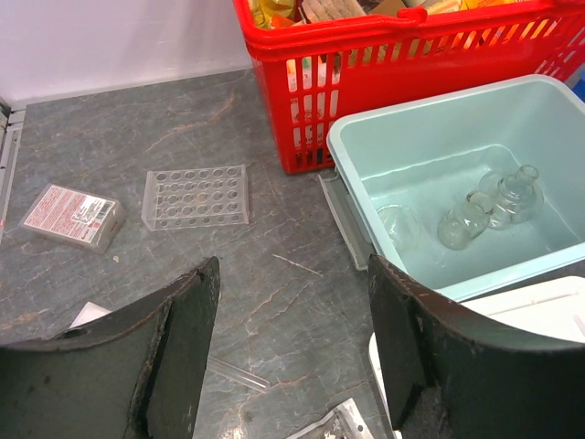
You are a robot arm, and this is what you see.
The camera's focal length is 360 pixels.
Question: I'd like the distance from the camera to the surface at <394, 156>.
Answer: Close to 44.9 centimetres.

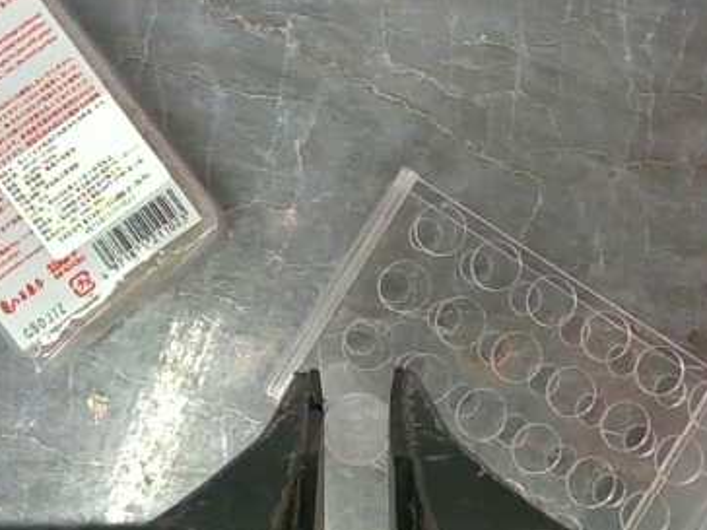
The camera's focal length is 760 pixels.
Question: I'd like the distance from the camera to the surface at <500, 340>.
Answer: Close to 23.6 centimetres.

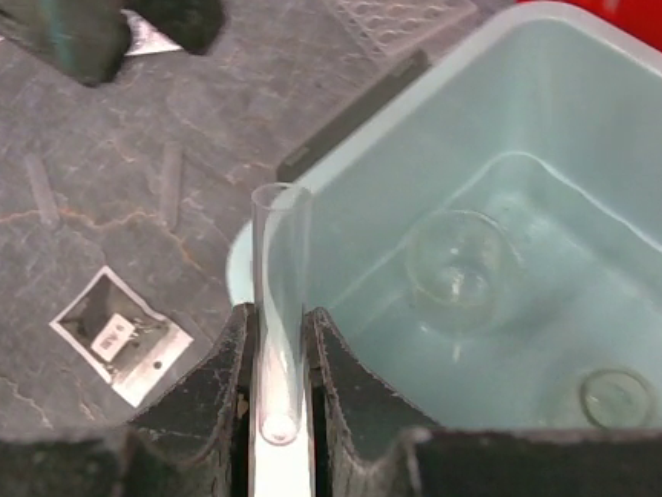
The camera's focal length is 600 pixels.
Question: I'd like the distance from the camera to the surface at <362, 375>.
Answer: Close to 10.3 centimetres.

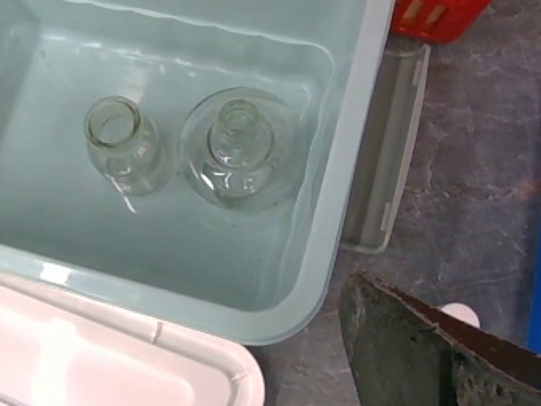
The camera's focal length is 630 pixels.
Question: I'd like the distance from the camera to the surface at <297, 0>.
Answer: Close to 37.5 centimetres.

